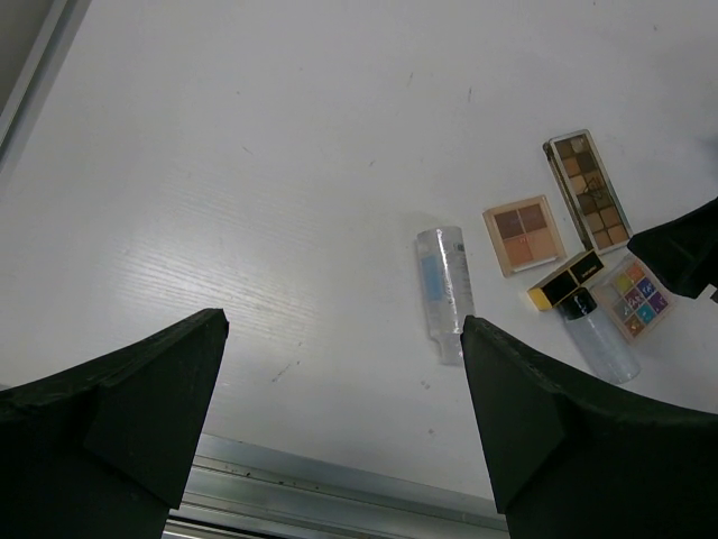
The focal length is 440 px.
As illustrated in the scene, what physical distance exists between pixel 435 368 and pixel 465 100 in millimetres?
271

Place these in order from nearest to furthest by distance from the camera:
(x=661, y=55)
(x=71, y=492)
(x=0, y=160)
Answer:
(x=71, y=492) < (x=0, y=160) < (x=661, y=55)

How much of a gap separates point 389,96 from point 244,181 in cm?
16.8

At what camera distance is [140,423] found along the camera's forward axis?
3.72 inches

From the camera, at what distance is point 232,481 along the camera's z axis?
356mm

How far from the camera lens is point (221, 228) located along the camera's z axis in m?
0.385

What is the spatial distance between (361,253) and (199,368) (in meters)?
0.284

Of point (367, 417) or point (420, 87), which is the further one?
point (420, 87)

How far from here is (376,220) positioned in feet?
1.349

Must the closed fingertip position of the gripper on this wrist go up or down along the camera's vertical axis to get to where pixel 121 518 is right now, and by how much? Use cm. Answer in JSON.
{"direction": "down", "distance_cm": 3.3}

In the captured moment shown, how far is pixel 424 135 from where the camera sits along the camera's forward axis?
0.434 m

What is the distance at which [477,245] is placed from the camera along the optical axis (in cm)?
42.5

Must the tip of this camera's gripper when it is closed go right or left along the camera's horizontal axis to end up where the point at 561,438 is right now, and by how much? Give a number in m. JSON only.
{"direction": "right", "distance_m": 0.042}

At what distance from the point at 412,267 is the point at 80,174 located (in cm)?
30.0

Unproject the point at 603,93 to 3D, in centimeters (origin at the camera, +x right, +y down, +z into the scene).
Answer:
(27.0, -19.9, 48.2)

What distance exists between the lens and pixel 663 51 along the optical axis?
1.664 ft

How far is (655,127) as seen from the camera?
19.17 inches

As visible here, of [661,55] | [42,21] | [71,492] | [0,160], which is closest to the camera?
[71,492]

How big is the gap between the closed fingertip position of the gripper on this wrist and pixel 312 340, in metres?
0.240

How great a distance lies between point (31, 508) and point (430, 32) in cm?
50.0

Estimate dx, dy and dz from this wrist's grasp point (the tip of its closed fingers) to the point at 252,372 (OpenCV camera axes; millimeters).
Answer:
(-83, 66, 222)

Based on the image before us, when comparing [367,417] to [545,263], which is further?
[545,263]

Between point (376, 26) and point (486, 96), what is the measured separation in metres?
0.133

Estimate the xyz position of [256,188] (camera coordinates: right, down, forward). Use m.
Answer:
(-0.092, -0.077, 0.397)

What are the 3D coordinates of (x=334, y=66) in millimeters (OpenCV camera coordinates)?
(-24, -203, 430)

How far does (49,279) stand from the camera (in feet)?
1.165
